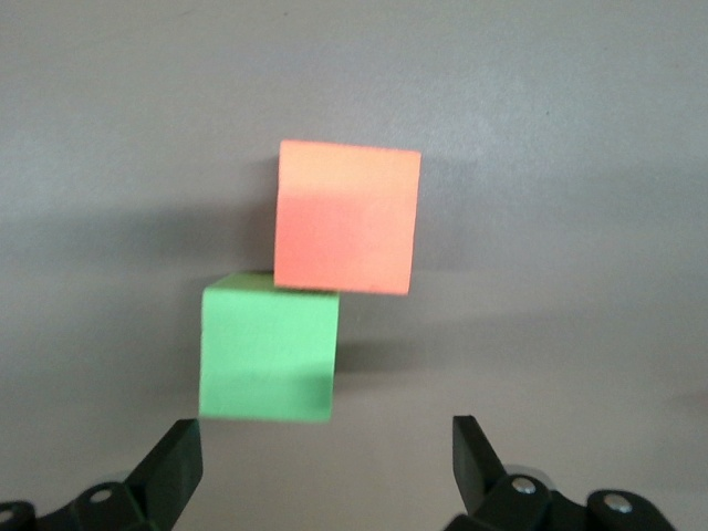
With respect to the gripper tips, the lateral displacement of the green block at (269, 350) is 1in to the left.
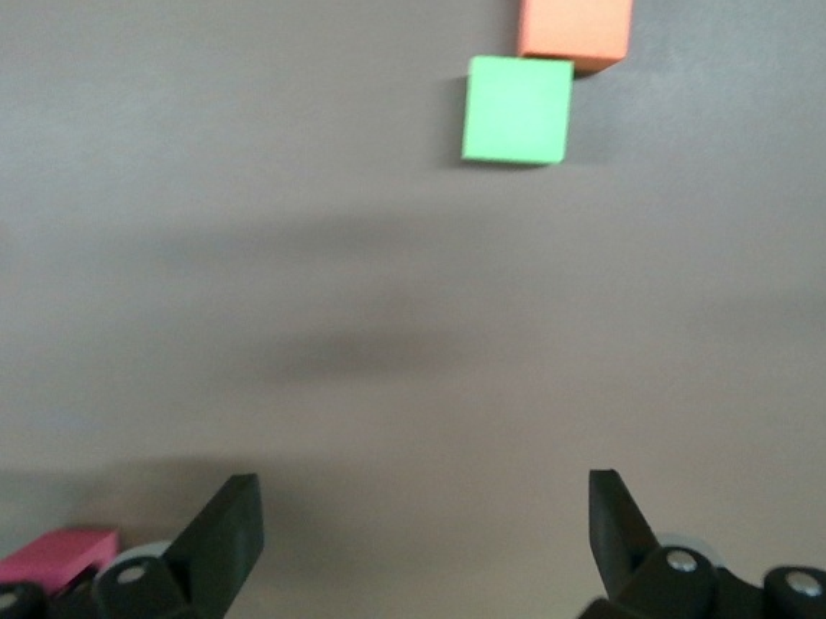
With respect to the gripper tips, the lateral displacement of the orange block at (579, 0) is 3in to the right.
